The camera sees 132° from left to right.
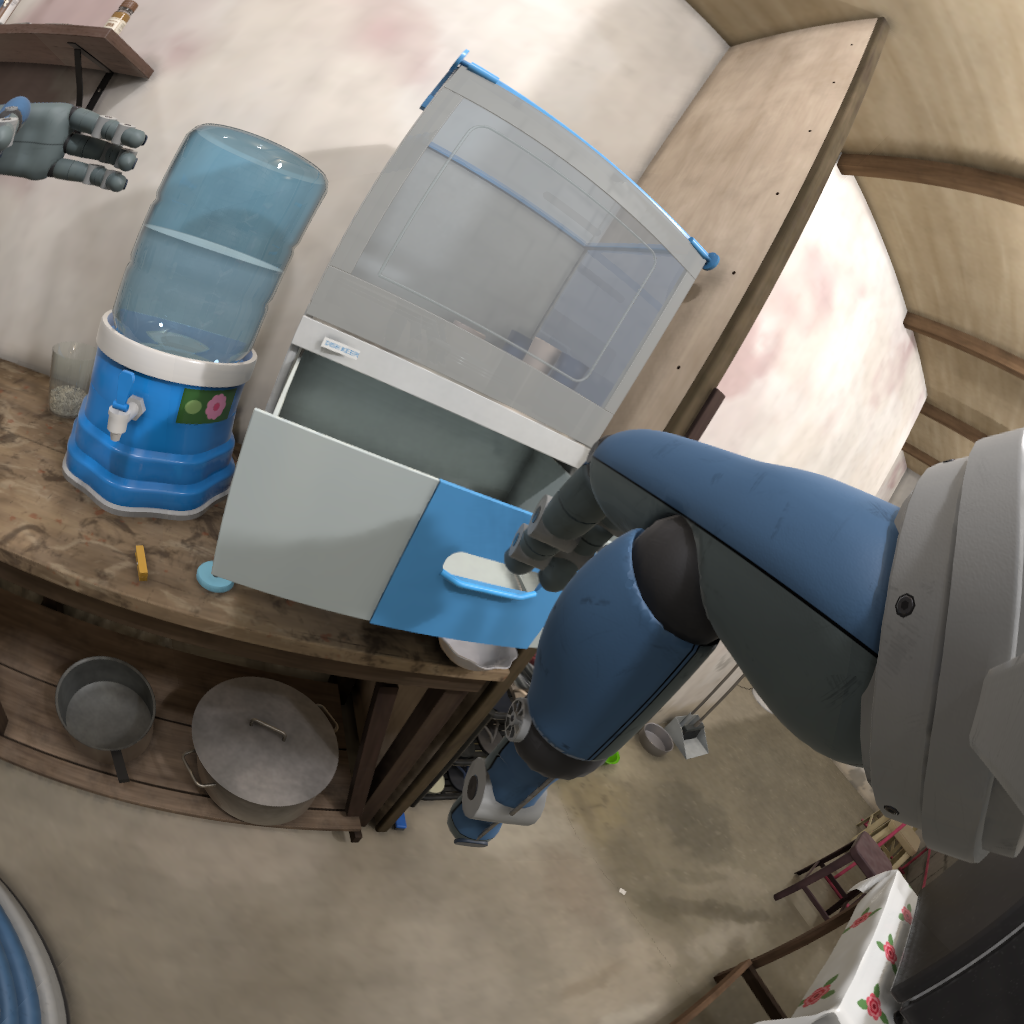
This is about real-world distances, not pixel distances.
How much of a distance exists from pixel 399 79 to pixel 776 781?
11.841ft

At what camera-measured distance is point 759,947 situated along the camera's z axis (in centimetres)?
95.2

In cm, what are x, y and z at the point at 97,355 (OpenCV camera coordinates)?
(-62.2, -23.5, 43.0)

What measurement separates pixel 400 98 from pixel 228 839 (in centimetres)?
172.2

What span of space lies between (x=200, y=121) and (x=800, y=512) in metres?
1.108

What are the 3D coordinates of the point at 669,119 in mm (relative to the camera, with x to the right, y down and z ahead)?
(409, -1018, 782)

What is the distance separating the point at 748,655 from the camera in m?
0.082

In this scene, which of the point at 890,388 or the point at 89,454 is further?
the point at 890,388

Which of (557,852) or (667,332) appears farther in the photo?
(557,852)

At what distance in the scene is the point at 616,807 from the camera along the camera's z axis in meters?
1.495

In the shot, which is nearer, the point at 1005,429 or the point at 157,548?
the point at 157,548

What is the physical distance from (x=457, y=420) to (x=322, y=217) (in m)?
0.534

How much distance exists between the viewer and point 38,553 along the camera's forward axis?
0.332 metres

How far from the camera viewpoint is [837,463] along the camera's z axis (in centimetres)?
157.4

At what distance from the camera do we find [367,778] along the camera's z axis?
846 mm

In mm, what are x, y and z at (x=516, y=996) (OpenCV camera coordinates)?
(12, 1260, 657)

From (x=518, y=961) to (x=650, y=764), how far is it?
1255mm

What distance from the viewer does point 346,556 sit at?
0.325 m

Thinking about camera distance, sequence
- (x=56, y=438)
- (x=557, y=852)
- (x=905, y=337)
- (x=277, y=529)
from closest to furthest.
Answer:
1. (x=277, y=529)
2. (x=56, y=438)
3. (x=557, y=852)
4. (x=905, y=337)

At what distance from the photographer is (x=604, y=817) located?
142.0cm

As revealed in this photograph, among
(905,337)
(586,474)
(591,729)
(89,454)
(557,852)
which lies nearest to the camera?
(591,729)

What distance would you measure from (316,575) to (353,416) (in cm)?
37.8

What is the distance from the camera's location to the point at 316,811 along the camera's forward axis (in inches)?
33.54
